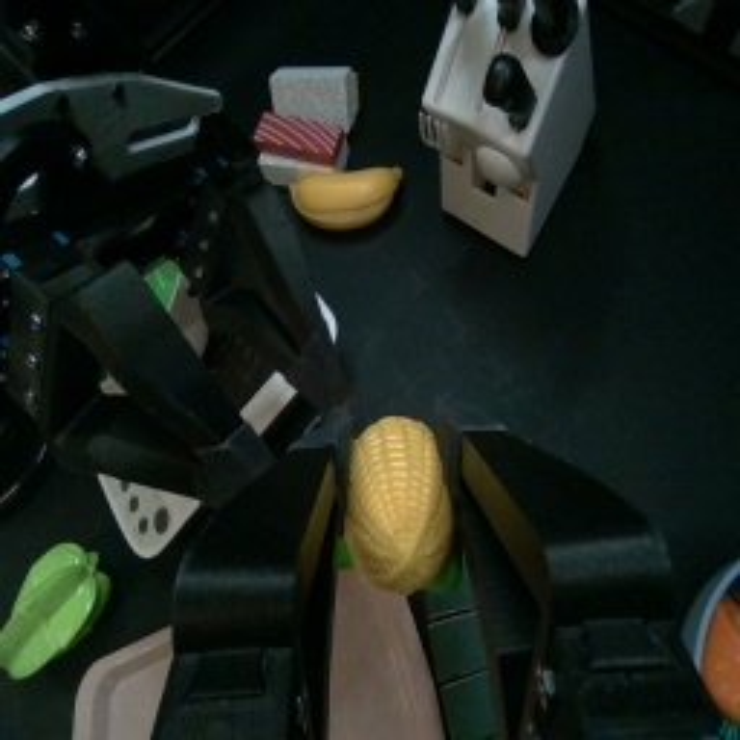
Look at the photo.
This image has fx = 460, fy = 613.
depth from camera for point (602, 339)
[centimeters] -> about 29.5 cm
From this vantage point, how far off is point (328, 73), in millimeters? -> about 366 mm
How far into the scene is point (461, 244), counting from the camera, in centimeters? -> about 34.0 cm
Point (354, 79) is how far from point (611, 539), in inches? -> about 14.7 in
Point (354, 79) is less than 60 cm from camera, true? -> yes
